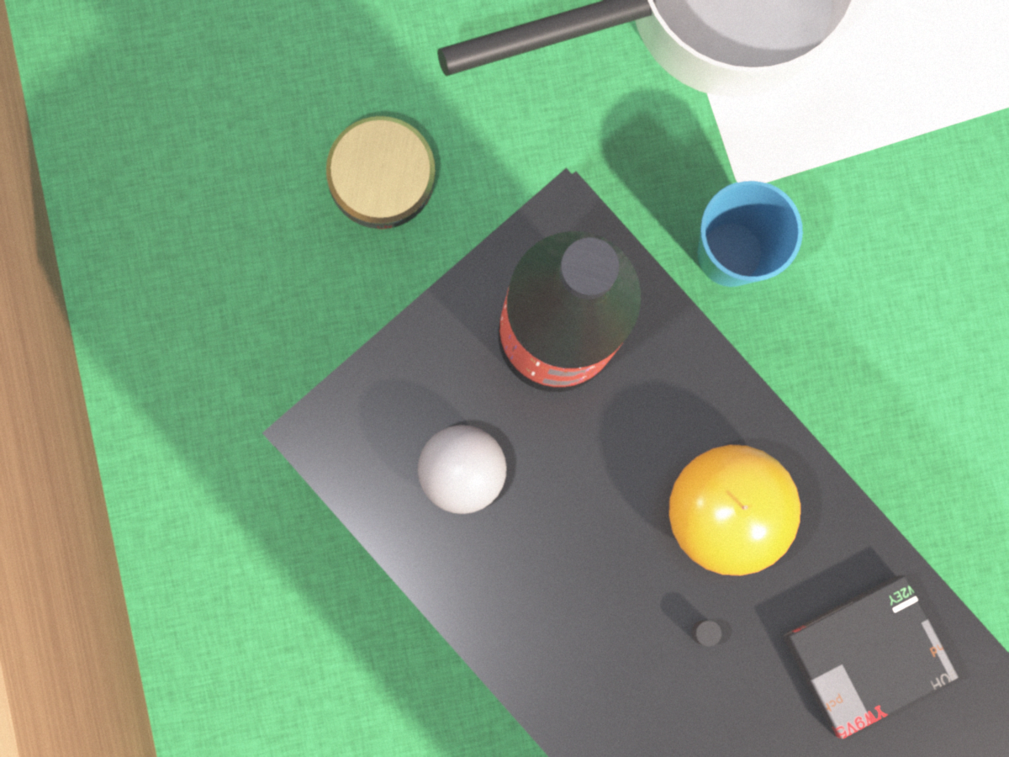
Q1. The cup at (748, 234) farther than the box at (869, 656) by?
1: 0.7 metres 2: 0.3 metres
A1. 2

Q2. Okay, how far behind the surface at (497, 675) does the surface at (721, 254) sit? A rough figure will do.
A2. 0.3 metres

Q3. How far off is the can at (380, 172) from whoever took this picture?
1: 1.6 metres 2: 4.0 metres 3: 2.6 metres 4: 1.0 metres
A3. 1

